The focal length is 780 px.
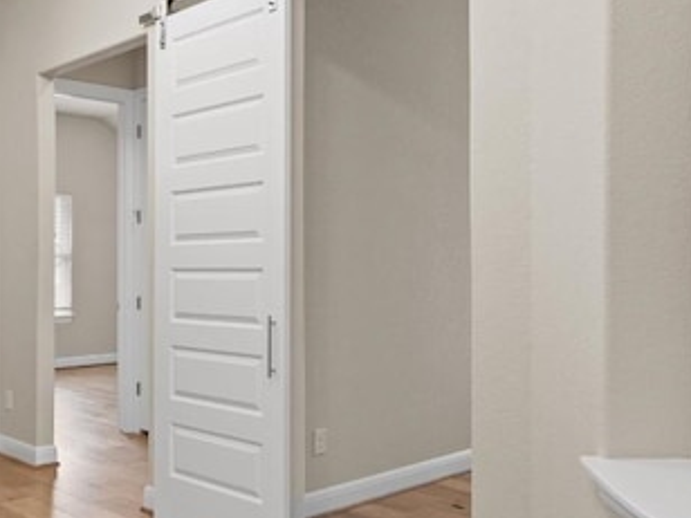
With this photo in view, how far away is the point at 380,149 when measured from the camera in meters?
4.06

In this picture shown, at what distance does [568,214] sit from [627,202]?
23cm

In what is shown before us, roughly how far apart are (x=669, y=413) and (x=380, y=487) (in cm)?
239

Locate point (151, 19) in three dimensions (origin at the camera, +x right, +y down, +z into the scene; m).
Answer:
(-0.95, -1.17, 3.74)

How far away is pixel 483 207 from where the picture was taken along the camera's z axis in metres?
2.54

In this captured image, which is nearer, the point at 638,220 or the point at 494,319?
the point at 638,220

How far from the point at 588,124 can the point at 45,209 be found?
11.9 ft

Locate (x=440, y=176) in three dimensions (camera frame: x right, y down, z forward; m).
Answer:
(0.53, -0.46, 4.42)

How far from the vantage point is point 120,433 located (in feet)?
18.5

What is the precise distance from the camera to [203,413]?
3388 mm

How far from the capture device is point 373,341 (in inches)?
159

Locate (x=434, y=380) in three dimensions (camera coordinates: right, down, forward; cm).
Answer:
(49, 68, 441)

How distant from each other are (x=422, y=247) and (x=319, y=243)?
0.79 meters

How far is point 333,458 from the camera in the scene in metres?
3.87

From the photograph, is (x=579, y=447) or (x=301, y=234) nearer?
(x=579, y=447)

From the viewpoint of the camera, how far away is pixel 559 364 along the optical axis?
7.22 ft

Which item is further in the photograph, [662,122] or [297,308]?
[297,308]

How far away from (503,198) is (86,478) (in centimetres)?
313

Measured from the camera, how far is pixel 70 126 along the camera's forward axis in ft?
30.7

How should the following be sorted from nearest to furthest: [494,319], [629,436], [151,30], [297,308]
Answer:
[629,436]
[494,319]
[297,308]
[151,30]

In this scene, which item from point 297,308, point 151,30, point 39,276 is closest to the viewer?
point 297,308

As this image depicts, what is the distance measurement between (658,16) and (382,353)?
2483 mm

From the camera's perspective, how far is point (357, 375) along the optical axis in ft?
13.0
